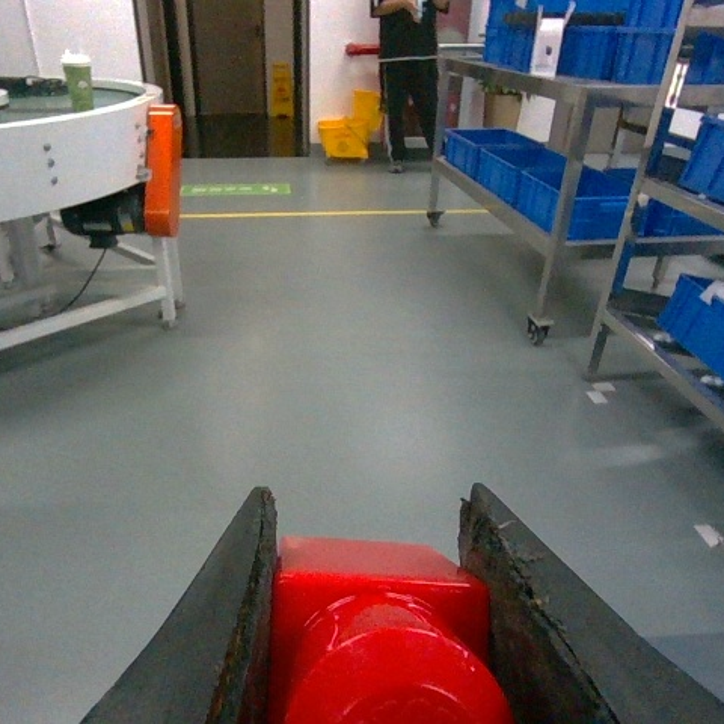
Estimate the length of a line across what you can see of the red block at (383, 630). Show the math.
Actual size ≈ 2.9 cm
Endpoints: (272, 630), (487, 630)
Size in pixels = 487 − 272 = 215 px
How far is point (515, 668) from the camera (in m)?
0.08
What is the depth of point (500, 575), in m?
0.08
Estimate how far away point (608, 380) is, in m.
2.10
